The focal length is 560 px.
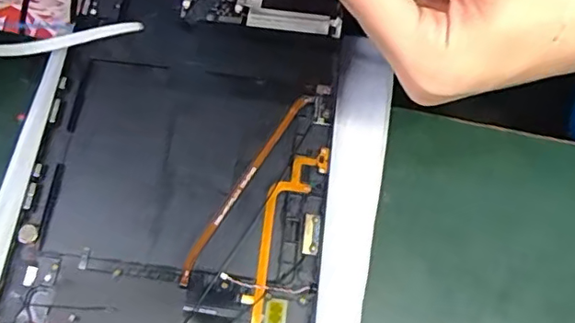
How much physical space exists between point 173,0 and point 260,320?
192mm

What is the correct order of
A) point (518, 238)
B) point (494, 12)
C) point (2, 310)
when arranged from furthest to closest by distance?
1. point (518, 238)
2. point (2, 310)
3. point (494, 12)

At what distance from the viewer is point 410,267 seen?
28.4 cm

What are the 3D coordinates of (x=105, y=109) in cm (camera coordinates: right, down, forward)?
(-10.2, -2.9, 30.4)

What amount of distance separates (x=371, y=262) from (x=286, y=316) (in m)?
0.050

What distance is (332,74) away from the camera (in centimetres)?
31.4

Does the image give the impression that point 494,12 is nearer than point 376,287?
Yes

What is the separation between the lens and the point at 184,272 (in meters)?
0.274

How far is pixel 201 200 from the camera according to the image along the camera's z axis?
0.288 m

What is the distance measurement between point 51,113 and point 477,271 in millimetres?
239

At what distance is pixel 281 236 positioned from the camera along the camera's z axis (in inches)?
11.14

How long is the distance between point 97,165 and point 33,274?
6.4 centimetres

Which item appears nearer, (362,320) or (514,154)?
(362,320)

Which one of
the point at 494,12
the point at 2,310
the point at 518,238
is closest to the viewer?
the point at 494,12

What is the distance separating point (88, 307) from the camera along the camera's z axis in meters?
0.267

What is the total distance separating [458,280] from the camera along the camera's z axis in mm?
284

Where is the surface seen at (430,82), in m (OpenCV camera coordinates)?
(0.055, -0.031, 0.221)

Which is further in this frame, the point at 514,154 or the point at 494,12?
the point at 514,154

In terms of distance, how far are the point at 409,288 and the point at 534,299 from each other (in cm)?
6.1

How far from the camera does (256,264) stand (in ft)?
0.909

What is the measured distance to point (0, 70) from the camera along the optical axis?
314mm

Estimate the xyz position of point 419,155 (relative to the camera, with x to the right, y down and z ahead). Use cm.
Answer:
(7.0, -0.4, 30.5)

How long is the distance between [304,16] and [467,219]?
146 mm
